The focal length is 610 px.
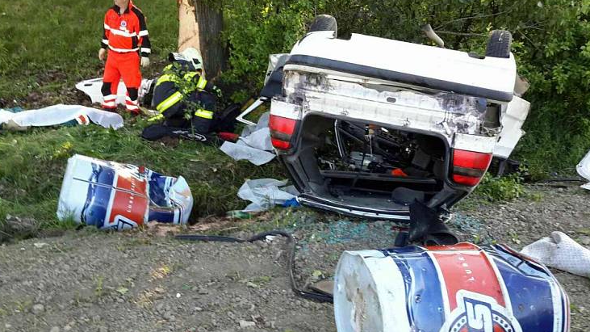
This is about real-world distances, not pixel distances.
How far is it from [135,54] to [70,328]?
530cm

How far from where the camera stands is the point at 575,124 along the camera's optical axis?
21.9 feet

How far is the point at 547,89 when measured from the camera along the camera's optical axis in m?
6.28

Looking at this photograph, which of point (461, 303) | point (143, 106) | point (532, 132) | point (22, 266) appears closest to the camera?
point (461, 303)

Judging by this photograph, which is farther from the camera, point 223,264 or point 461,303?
point 223,264

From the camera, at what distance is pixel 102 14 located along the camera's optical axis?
10305 mm

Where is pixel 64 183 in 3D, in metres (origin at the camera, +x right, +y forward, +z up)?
(-1.62, 4.28, -0.12)

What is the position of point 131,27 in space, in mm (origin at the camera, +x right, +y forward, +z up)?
(-2064, 7709, 1747)

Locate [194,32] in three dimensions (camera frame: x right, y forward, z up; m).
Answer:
(-1.21, 7.32, 1.60)

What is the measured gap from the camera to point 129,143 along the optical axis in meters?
5.95

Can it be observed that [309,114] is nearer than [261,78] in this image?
Yes

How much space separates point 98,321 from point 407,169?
279cm

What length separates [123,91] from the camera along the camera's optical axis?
7842 mm

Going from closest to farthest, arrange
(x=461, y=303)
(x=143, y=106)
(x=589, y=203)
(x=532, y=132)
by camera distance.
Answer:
(x=461, y=303) < (x=589, y=203) < (x=532, y=132) < (x=143, y=106)

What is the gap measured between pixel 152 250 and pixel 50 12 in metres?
7.76

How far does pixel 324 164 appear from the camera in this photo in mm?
5110

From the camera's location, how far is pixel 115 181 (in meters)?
4.33

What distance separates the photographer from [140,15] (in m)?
7.79

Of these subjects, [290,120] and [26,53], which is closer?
[290,120]

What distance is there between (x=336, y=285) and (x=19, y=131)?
15.9 feet

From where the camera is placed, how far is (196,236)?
403 cm

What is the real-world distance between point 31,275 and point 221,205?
6.32 ft

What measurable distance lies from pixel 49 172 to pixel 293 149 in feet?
8.11
